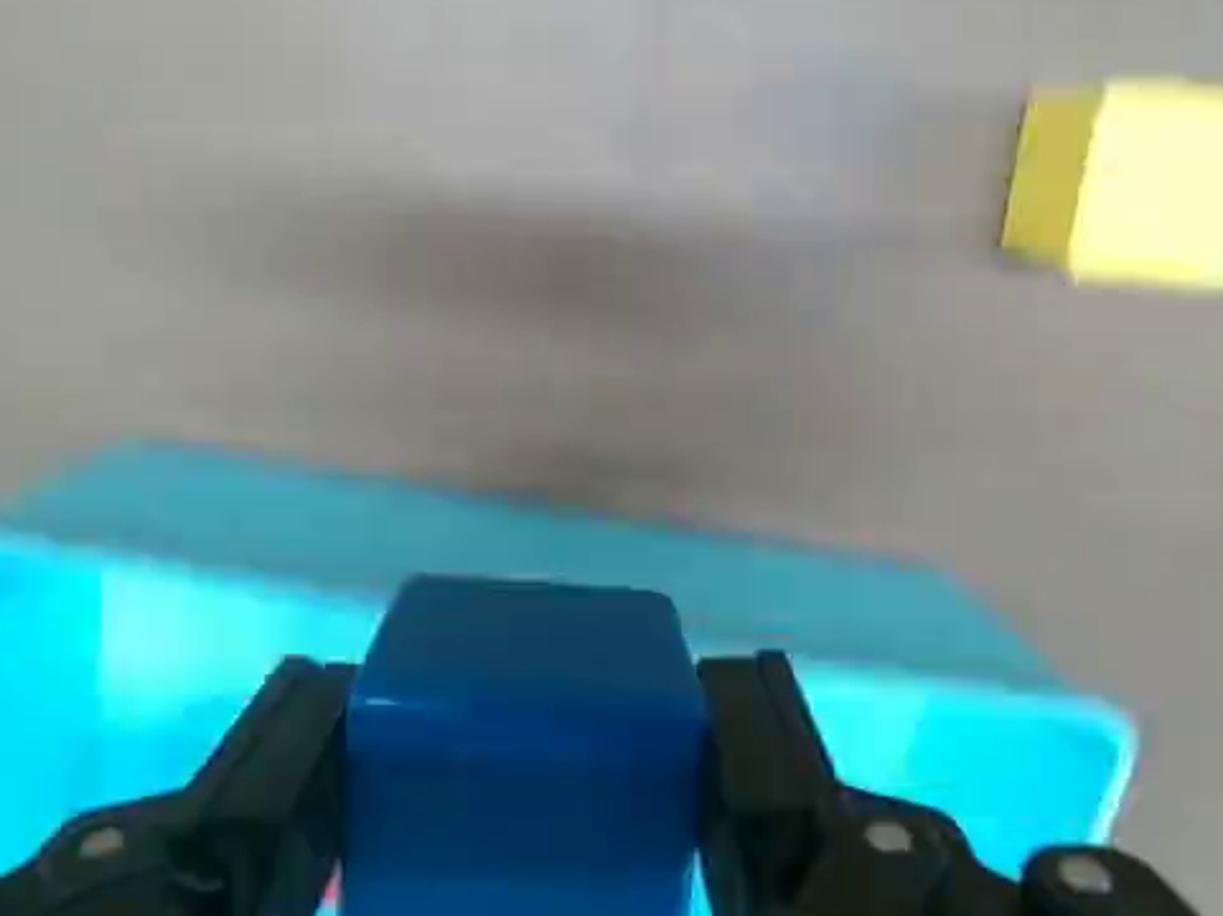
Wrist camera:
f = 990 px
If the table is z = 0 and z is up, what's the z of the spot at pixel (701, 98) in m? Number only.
0.000
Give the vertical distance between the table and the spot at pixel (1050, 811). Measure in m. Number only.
0.081
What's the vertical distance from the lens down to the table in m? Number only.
0.319
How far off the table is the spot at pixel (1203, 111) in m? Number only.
0.048
